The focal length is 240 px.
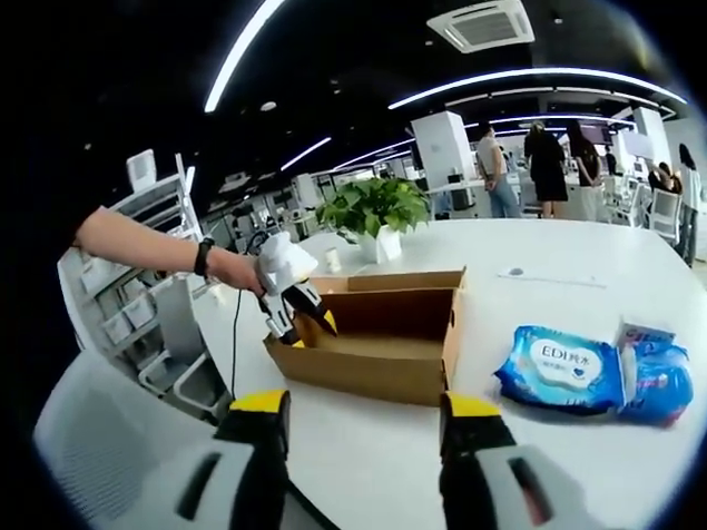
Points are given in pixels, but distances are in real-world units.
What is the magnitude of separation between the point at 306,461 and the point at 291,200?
5.921 metres

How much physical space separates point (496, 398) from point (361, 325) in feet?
0.932

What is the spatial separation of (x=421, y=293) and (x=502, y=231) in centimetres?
65.3

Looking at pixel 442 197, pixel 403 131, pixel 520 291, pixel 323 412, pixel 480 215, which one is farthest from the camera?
pixel 403 131

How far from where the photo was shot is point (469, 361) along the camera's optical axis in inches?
11.64

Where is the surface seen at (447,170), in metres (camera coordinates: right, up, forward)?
(2.199, 2.301, 5.002)

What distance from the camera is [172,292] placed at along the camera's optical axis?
0.951 meters

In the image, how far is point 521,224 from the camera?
31.32 inches

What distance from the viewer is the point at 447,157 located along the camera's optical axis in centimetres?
486.9

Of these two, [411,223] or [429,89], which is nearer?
[411,223]

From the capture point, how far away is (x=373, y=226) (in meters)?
0.670

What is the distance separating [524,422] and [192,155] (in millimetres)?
4586

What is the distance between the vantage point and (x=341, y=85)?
2.796 m

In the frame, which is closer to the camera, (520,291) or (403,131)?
(520,291)

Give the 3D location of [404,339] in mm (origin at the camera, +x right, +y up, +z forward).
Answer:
(90, -130, 391)

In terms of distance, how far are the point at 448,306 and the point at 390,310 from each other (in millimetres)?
103

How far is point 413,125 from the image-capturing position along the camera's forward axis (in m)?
5.023

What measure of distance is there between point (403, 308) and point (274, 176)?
6167 millimetres

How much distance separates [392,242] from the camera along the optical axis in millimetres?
808

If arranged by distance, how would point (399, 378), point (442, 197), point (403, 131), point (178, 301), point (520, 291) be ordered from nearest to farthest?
point (399, 378), point (520, 291), point (178, 301), point (442, 197), point (403, 131)

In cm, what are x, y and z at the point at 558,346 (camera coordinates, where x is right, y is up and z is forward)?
(26.6, -10.0, 20.4)

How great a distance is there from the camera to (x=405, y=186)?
752mm

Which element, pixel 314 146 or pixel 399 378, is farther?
pixel 314 146
